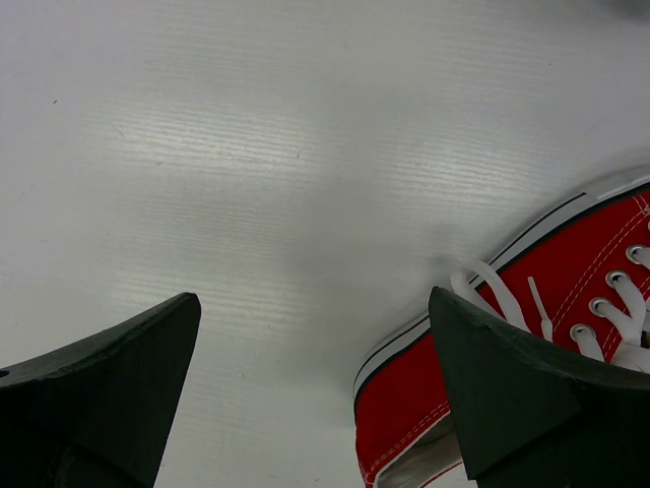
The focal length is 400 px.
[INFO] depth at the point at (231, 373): 26cm
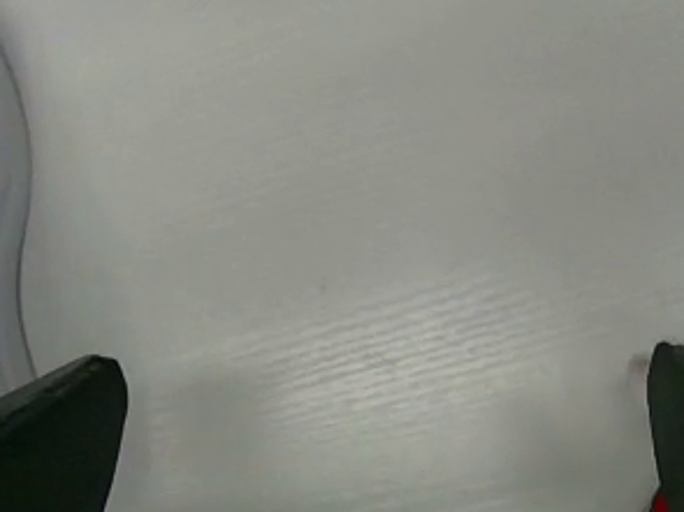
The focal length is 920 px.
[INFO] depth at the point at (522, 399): 27cm
